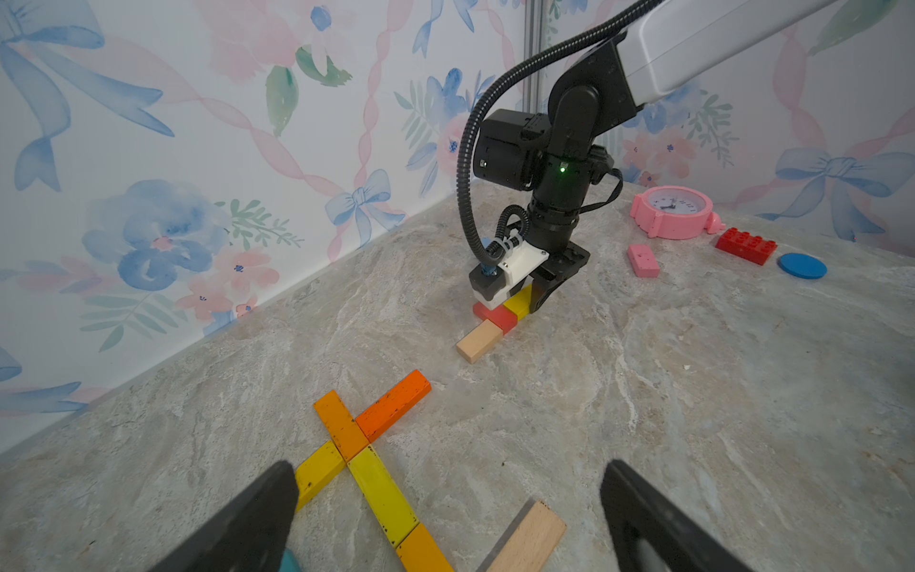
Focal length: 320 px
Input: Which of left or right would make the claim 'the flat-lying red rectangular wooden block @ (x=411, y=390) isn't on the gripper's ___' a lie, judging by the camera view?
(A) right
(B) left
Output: (B) left
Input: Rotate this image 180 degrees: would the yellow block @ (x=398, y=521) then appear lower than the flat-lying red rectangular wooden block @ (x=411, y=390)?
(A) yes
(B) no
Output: (B) no
